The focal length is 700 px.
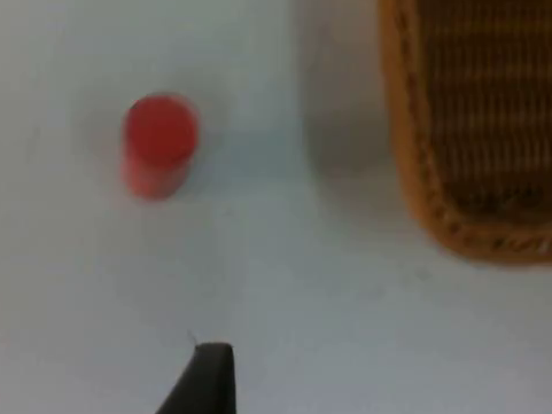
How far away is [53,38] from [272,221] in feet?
0.45

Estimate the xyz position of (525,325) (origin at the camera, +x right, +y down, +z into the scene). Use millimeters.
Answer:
(121, 57, 349)

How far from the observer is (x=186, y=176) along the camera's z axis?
315 mm

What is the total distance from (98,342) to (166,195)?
72 millimetres

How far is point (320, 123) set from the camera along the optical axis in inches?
13.81

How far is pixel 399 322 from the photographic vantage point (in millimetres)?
337

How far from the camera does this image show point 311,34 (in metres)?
0.36

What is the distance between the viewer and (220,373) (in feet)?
0.44

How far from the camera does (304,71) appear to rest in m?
0.35

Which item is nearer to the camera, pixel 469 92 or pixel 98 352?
pixel 98 352

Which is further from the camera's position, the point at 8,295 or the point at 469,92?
the point at 469,92

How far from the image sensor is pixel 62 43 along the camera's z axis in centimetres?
33.3

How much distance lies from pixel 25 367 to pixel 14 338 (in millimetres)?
13

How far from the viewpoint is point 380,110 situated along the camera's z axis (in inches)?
14.12

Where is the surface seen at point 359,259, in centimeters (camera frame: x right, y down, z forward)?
(4.0, 2.5, 34.0)

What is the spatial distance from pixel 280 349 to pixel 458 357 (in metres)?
0.09

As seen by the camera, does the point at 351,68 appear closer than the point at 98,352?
No

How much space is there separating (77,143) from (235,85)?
0.08 m

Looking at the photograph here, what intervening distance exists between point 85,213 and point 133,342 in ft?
0.20

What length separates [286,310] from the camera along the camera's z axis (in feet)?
1.07

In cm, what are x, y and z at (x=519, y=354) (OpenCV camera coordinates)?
(11.6, 7.1, 34.5)
